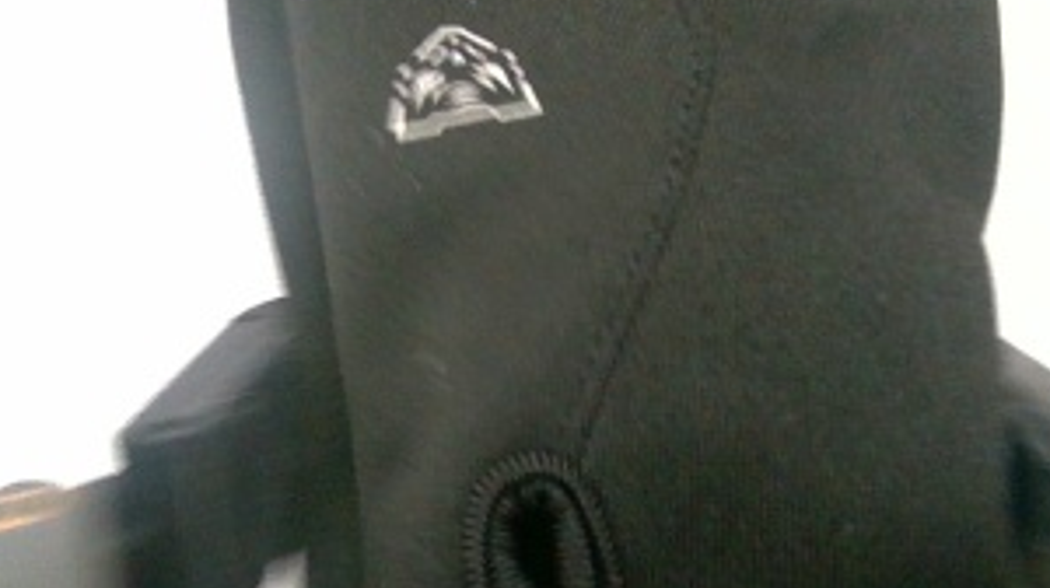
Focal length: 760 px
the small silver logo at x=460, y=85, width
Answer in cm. 1.4 cm
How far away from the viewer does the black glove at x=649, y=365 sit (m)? 0.074 m
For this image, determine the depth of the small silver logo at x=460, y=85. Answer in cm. 8.2 cm
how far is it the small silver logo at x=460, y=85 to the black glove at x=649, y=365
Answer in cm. 3.7 cm
